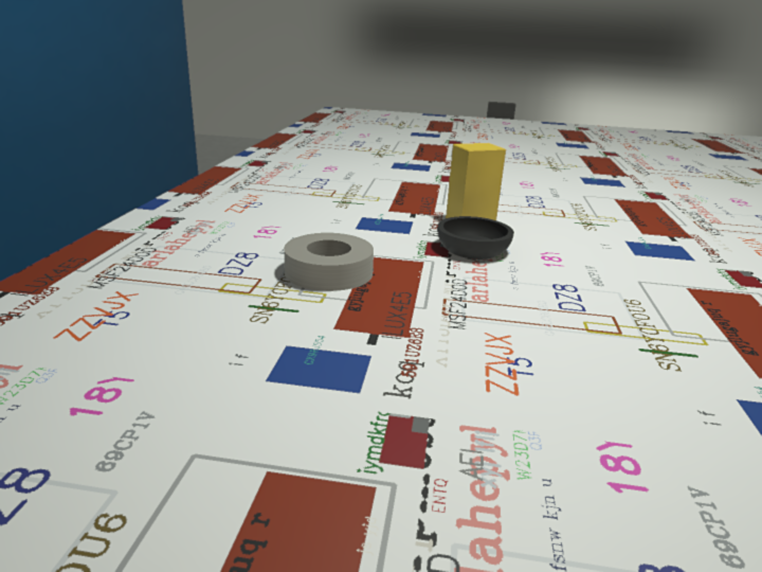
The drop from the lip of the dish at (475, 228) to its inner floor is 1.4 cm.
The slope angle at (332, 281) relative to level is 90 degrees.
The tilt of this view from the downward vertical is 65 degrees.
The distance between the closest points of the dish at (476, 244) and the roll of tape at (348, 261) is 6.5 cm.
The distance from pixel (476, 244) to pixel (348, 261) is 10.8 cm.
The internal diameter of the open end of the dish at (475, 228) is 5.3 cm.
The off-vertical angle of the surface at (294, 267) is 0 degrees.
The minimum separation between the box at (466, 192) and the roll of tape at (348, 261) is 12.1 cm.
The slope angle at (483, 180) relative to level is 90 degrees.
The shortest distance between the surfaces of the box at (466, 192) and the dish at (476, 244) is 1.7 cm.
